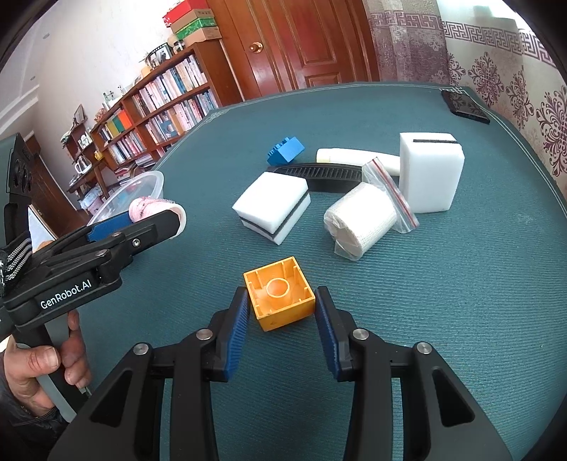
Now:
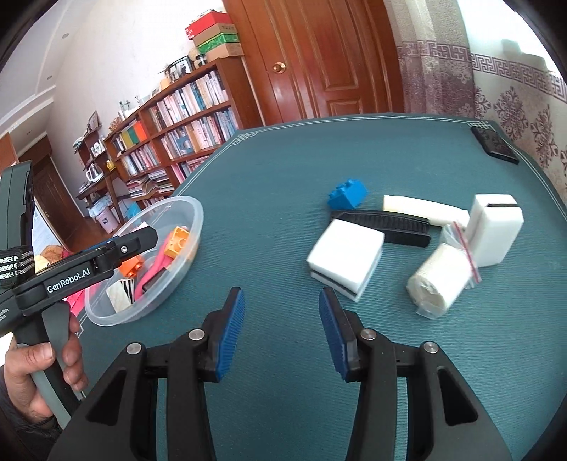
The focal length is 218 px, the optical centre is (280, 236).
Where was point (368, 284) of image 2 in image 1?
[293, 229]
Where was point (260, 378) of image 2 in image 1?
[193, 317]
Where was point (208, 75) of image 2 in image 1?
[187, 60]
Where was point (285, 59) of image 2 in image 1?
[262, 38]
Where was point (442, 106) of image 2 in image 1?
[412, 73]
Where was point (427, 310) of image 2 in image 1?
[344, 249]
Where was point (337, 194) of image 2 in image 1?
[273, 152]
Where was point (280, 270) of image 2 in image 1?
[220, 223]
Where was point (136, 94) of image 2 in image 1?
[119, 84]
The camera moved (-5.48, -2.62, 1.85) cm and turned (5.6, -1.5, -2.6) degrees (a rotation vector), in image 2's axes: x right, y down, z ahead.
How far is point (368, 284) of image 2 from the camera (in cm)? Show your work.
Same point in image 1: (293, 229)
Lens distortion: too large to triangulate
Estimated depth: about 16.2 cm
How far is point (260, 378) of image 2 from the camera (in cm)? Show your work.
Same point in image 1: (193, 317)
Lens distortion: too large to triangulate
Estimated depth: about 13.2 cm
